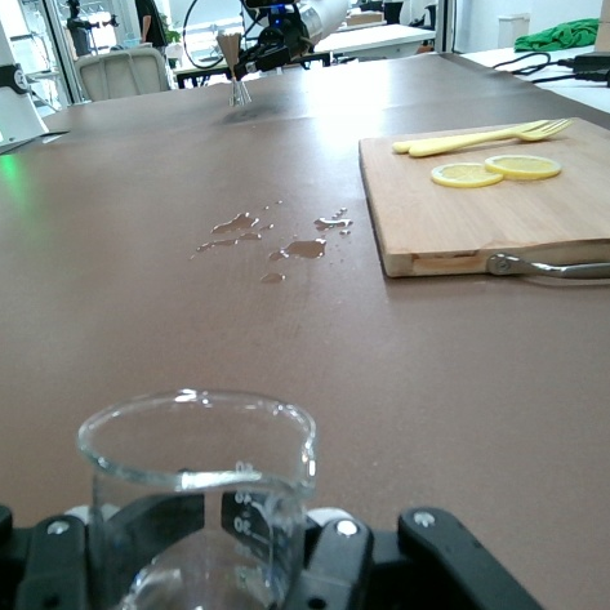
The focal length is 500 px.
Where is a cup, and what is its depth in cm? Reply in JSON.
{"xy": [205, 538], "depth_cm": 10.0}
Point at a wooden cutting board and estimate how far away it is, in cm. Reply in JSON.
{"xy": [592, 213], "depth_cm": 32.8}
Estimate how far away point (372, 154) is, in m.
0.53
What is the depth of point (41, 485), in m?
0.21
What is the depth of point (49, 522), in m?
0.11
